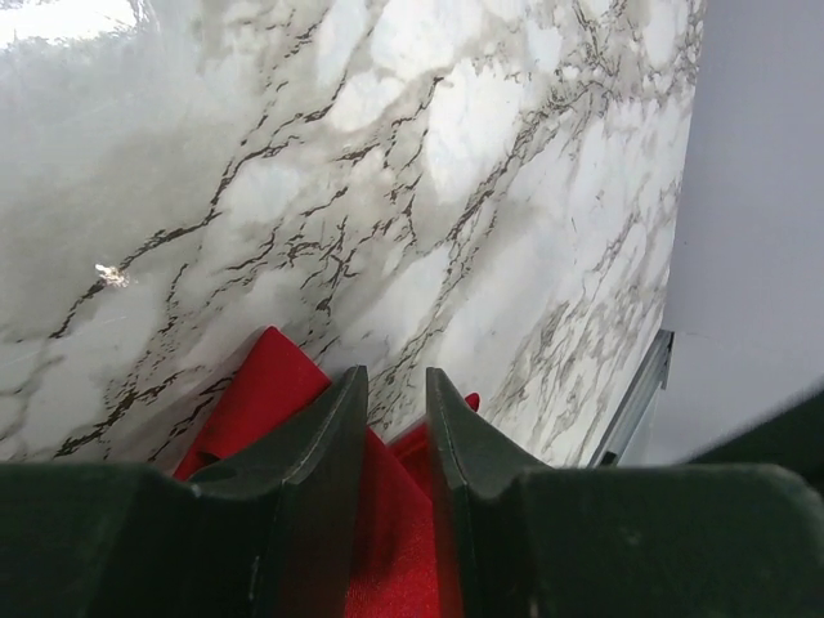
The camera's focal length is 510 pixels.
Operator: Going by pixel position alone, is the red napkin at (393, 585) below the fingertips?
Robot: yes
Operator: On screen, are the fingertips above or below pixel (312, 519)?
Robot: above
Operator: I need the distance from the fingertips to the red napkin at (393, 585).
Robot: approx. 5.9 cm
